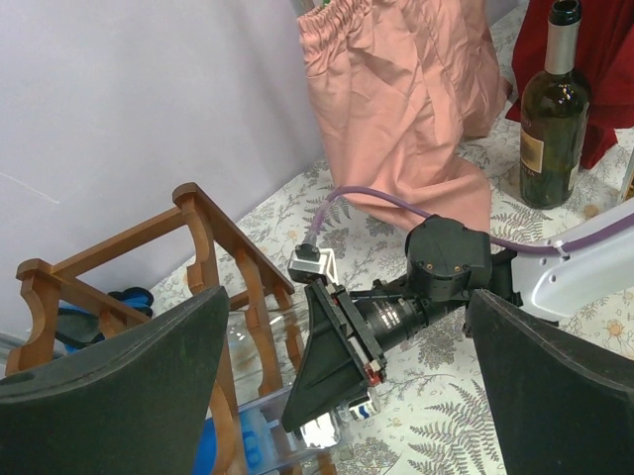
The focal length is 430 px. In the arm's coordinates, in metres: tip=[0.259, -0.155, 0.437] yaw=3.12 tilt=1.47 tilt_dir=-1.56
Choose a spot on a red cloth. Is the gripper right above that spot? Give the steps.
Red cloth: pixel (624, 47)
Going straight down, the gripper lands at: (462, 456)
Error right in the picture ≈ 0.227 m
Error up in the picture ≈ 0.333 m
Picture right, in the arm's axes = (cos(yaw), sin(yaw)) = (cos(3.12), sin(3.12)) = (-1.000, 0.022)
Picture up, in the arm's axes = (-sin(yaw), cos(yaw)) = (-0.022, -1.000)
Move = error right * picture right + error up * picture up = 0.227 * (-1.000, 0.022) + 0.333 * (-0.022, -1.000) = (-0.234, -0.328) m
Target = tip + move = (0.259, -0.155) + (-0.234, -0.328) = (0.025, -0.483) m
Distance to move = sqrt((-0.234)^2 + (-0.328)^2) = 0.403 m
Lined up (within 0.02 m)? 0.403 >= 0.02, so no
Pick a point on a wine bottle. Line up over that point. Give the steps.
Wine bottle: pixel (557, 91)
Going straight down, the gripper lands at: (462, 456)
Error right in the picture ≈ 0.167 m
Error up in the picture ≈ 0.333 m
Picture right, in the arm's axes = (cos(yaw), sin(yaw)) = (cos(3.12), sin(3.12)) = (-1.000, 0.022)
Picture up, in the arm's axes = (-sin(yaw), cos(yaw)) = (-0.022, -1.000)
Move = error right * picture right + error up * picture up = 0.167 * (-1.000, 0.022) + 0.333 * (-0.022, -1.000) = (-0.174, -0.329) m
Target = tip + move = (0.259, -0.155) + (-0.174, -0.329) = (0.085, -0.484) m
Distance to move = sqrt((-0.174)^2 + (-0.329)^2) = 0.372 m
Lined up already (within 0.02 m)? 0.372 >= 0.02, so no
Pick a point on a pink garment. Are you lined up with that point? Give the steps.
Pink garment: pixel (408, 88)
Going straight down, the gripper lands at: (462, 456)
Error right in the picture ≈ 0.010 m (measured in the arm's xy plane; from this camera angle, the point appears left of the landing spot)
Error up in the picture ≈ 0.326 m
Picture right, in the arm's axes = (cos(yaw), sin(yaw)) = (cos(3.12), sin(3.12)) = (-1.000, 0.022)
Picture up, in the arm's axes = (-sin(yaw), cos(yaw)) = (-0.022, -1.000)
Move = error right * picture right + error up * picture up = 0.010 * (-1.000, 0.022) + 0.326 * (-0.022, -1.000) = (-0.017, -0.326) m
Target = tip + move = (0.259, -0.155) + (-0.017, -0.326) = (0.242, -0.481) m
Distance to move = sqrt((-0.017)^2 + (-0.326)^2) = 0.326 m
Lined up (within 0.02 m)? 0.326 >= 0.02, so no
